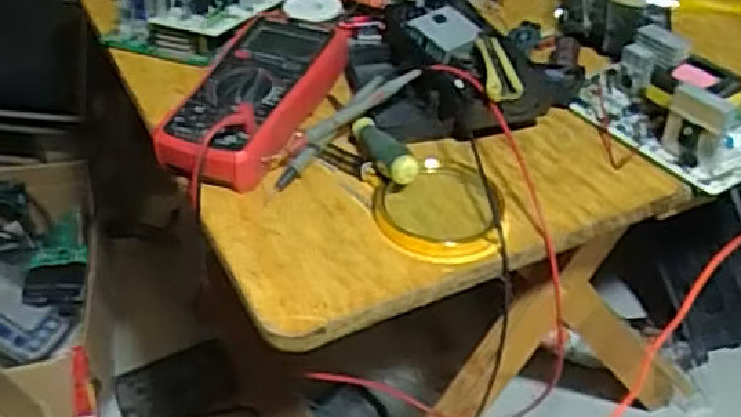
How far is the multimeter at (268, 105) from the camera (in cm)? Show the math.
Edges: (306, 22), (187, 176)
Physical size ~ 15.9 cm
Size in pixels = sqrt((306 - 187)**2 + (176 - 22)**2) = 195 px
Focal length ~ 820 px
Depth = focal length * physical size / size in pixels = 820 * 15.9 / 195 = 66.9 cm
